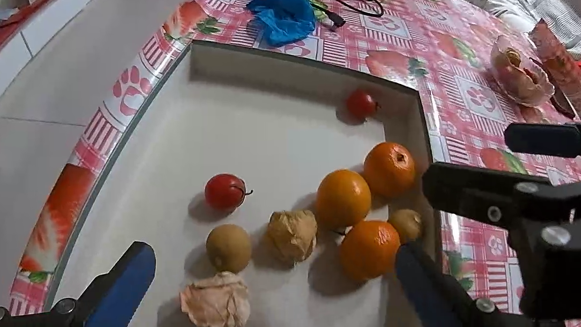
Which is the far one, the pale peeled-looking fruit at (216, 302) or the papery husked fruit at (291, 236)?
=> papery husked fruit
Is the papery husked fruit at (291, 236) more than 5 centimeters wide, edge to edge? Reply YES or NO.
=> NO
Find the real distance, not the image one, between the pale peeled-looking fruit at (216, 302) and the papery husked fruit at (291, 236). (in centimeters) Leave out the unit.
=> 5.4
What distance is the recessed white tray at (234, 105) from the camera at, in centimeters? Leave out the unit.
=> 23.6
